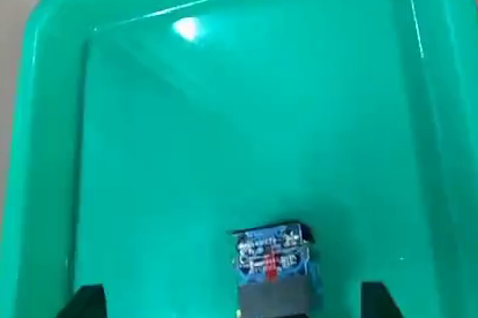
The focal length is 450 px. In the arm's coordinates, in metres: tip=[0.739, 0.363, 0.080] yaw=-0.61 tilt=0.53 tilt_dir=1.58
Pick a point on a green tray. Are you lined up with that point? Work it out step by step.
Green tray: at (285, 65)
Going straight down, the gripper lands at: (275, 286)
Gap right in the image ≈ 0.000 m
Gap up in the image ≈ 0.118 m
Image right, in the arm's axes = (cos(yaw), sin(yaw)) = (cos(-0.61), sin(-0.61)) = (0.820, -0.573)
Image up, in the arm's axes = (-sin(yaw), cos(yaw)) = (0.573, 0.820)
Move = gap right × image right + gap up × image up = 0.000 × (0.820, -0.573) + 0.118 × (0.573, 0.820) = (0.068, 0.097) m
New position = tip + move = (0.739, 0.363) + (0.068, 0.097) = (0.807, 0.460) m
Length of the move = √(0.068² + 0.097²) = 0.118 m
Lined up (within 0.02 m)? 0.118 ≥ 0.02, so no
